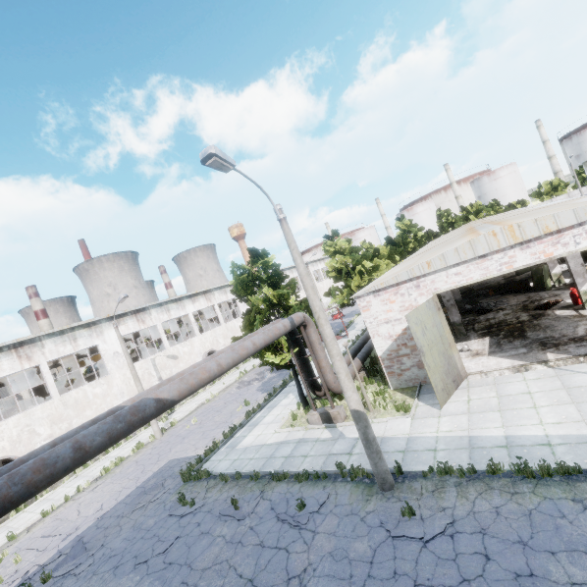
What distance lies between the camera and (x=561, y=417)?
957 centimetres

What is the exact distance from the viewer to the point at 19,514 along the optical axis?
18.1 metres

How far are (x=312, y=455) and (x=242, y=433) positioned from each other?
6191 millimetres

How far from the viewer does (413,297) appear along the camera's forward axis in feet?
47.4

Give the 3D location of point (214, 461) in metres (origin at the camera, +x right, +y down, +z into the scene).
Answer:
(-3.89, 8.26, 15.40)

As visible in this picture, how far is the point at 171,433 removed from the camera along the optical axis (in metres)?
22.4

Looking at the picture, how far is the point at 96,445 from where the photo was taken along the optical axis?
6255 mm

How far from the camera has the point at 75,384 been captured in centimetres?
3620

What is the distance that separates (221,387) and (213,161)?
26843 mm

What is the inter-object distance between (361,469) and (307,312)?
323 inches

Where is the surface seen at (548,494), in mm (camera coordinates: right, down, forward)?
(5844, 4615, 7371)

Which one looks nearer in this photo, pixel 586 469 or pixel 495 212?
pixel 586 469

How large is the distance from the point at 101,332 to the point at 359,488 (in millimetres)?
24080

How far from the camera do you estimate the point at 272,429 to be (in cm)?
1653

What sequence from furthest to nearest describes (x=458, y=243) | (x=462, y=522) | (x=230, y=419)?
1. (x=230, y=419)
2. (x=458, y=243)
3. (x=462, y=522)

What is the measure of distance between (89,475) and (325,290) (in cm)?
4936

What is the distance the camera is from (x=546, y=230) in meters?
11.6

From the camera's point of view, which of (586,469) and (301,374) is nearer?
(586,469)

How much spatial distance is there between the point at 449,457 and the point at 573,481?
2.92 m

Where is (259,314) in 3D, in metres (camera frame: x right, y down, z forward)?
(-1.78, 1.12, 16.42)

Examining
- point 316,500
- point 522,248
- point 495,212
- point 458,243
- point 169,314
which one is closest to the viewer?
point 316,500

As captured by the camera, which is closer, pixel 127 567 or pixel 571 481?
pixel 571 481

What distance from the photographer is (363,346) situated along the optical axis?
22228 mm
